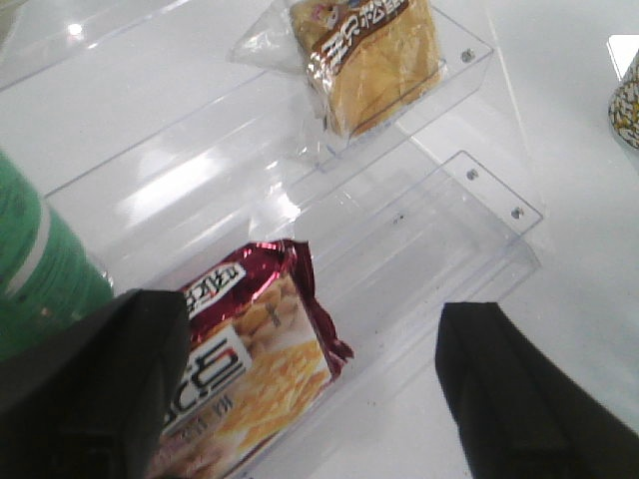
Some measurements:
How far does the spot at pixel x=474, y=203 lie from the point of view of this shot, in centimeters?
39 centimeters
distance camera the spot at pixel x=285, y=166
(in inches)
16 inches
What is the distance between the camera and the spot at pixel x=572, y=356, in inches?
13 inches
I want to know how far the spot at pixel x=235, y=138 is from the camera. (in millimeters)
433 millimeters
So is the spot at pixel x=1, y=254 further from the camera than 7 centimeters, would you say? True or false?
true
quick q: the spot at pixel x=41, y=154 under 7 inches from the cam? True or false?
false
